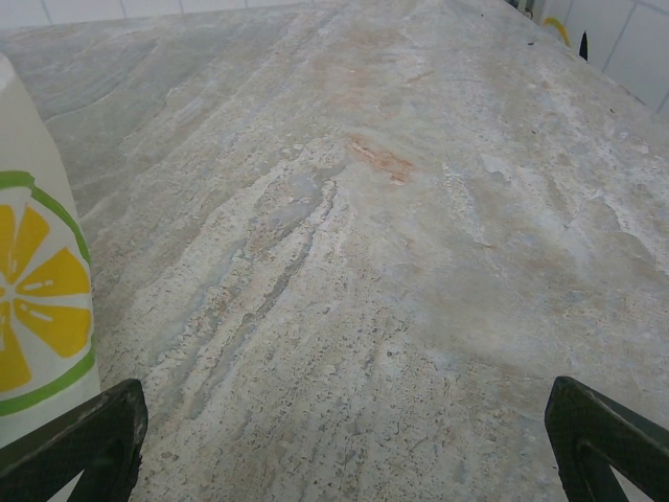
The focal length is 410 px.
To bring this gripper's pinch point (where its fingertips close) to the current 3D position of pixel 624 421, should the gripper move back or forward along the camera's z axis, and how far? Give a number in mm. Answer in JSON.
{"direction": "back", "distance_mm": 25}

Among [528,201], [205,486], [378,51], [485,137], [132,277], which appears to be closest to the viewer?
[205,486]

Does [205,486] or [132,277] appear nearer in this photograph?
[205,486]

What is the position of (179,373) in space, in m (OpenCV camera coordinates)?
(-0.057, 0.043, 0.145)

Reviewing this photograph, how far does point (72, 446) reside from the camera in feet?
0.230

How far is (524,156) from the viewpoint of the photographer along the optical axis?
8.96 inches

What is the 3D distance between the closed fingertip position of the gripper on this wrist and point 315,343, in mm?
57

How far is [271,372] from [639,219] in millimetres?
181

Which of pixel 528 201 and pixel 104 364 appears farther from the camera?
pixel 528 201

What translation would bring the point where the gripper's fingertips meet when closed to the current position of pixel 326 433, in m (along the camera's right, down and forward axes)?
(-0.006, 0.023, 0.034)

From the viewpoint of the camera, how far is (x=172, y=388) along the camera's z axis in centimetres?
14.1

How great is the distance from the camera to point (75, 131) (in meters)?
0.264

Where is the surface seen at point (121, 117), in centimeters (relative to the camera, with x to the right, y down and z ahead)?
(-14.6, -9.0, 27.4)

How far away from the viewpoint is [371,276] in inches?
6.78

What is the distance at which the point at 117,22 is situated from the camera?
16.25 inches

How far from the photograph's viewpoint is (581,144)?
23.4cm

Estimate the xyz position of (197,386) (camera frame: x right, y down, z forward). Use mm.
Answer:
(-49, 47, 141)

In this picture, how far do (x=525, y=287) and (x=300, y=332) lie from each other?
3.63 inches

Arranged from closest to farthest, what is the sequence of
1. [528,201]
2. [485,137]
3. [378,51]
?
[528,201]
[485,137]
[378,51]

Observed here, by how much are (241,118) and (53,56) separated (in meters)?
0.223

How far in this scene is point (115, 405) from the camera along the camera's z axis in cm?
8.3

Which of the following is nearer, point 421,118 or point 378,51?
point 421,118

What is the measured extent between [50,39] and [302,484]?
46.2 centimetres

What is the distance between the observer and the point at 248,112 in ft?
0.893

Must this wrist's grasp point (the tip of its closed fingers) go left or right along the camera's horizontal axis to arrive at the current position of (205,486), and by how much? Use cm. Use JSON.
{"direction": "left", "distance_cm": 4.1}

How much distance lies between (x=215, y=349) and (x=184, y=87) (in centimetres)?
23.0

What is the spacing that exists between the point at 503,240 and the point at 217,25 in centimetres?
35.5
